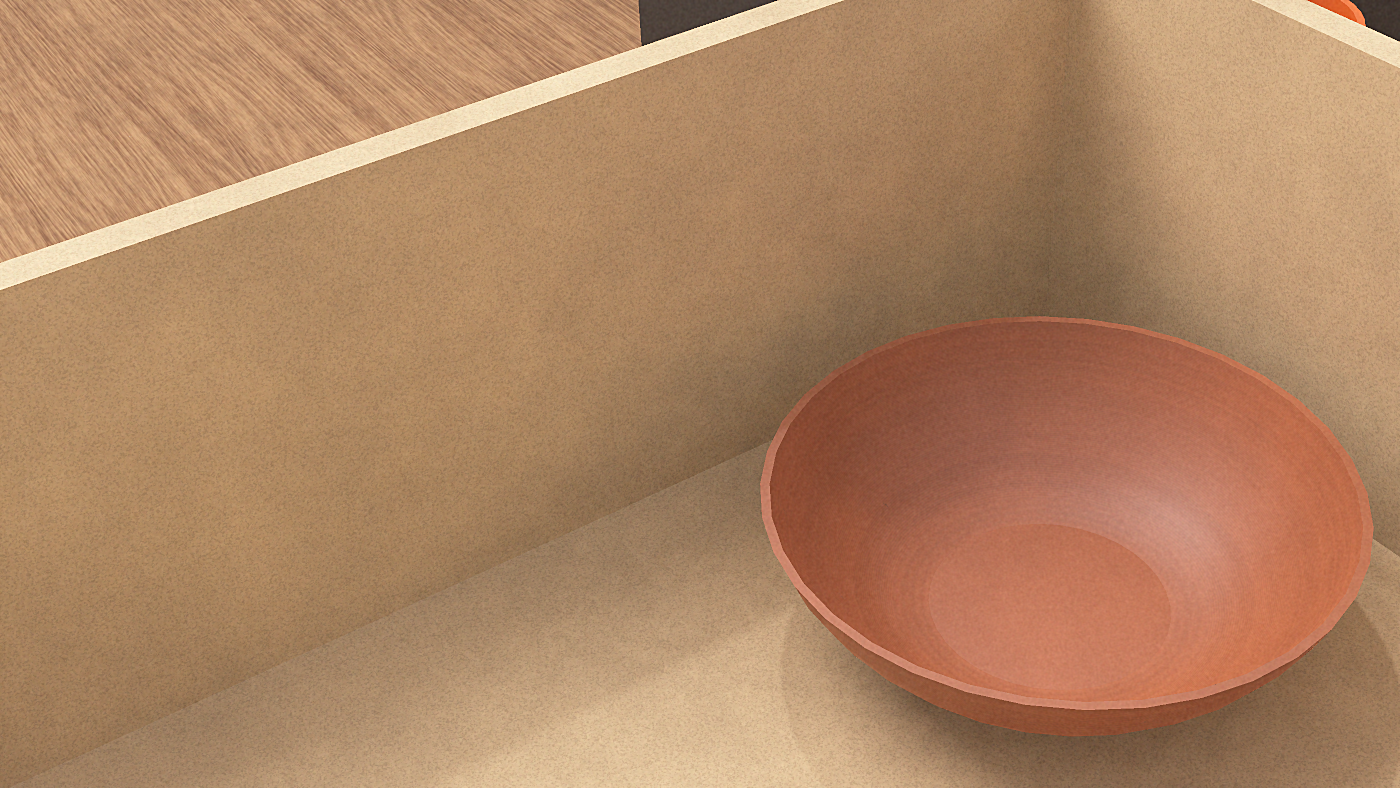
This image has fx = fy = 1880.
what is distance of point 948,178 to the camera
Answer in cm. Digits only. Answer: 67.9
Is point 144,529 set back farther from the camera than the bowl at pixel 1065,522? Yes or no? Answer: no
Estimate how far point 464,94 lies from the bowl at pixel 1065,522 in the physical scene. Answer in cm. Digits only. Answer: 202.3
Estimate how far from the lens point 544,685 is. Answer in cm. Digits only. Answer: 60.1
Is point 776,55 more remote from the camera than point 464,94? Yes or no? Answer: no
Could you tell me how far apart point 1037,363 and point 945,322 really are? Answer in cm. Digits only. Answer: 6.5
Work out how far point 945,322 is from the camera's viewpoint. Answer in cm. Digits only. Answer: 71.9
